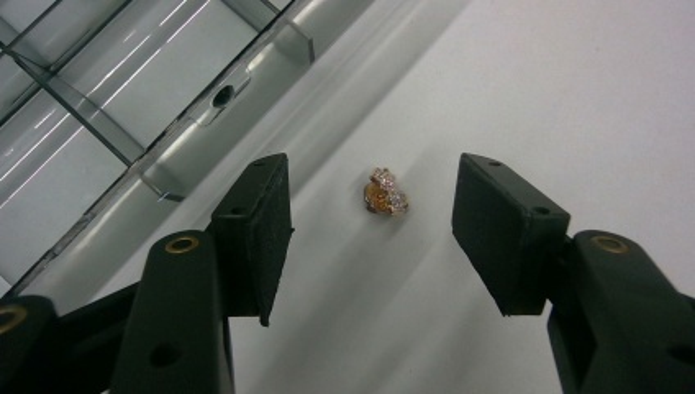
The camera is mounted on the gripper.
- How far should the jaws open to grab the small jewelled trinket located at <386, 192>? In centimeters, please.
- The small jewelled trinket located at <386, 192>: about 1.2 cm.
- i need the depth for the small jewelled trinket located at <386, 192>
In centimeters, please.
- About 11.8 cm from the camera.
